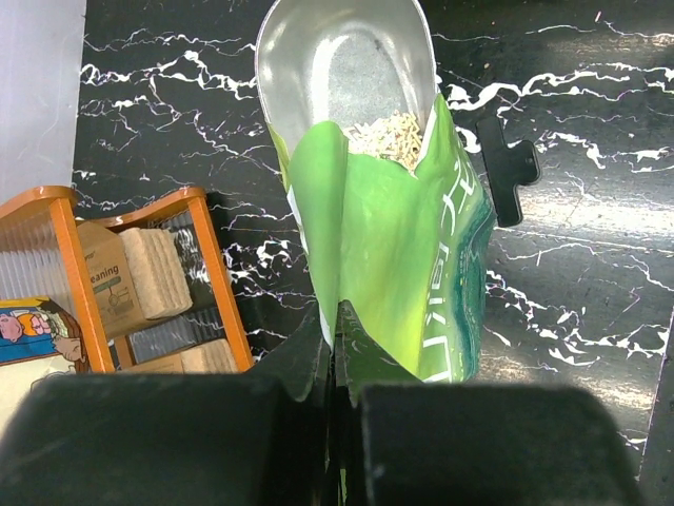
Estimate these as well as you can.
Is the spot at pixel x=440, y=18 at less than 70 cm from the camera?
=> Yes.
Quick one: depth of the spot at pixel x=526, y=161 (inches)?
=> Roughly 14.4 in.
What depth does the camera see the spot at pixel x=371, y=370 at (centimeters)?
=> Roughly 8.4 cm.
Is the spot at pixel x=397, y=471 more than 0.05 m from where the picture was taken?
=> No.
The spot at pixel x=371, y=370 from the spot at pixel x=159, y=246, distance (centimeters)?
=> Roughly 42.7 cm.
